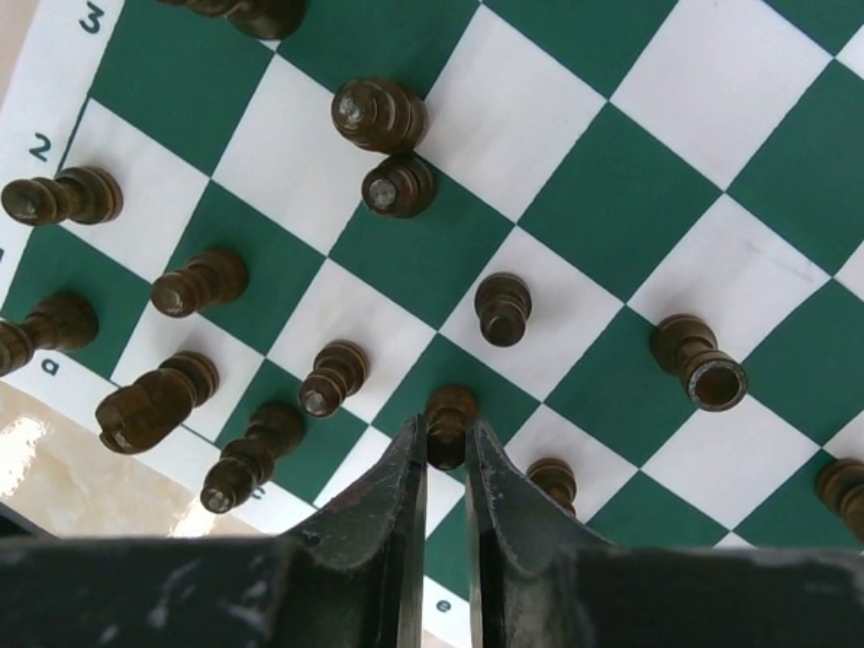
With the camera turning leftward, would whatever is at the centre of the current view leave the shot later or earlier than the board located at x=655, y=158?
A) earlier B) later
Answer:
B) later
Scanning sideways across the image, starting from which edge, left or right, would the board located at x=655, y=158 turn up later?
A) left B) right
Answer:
A) left
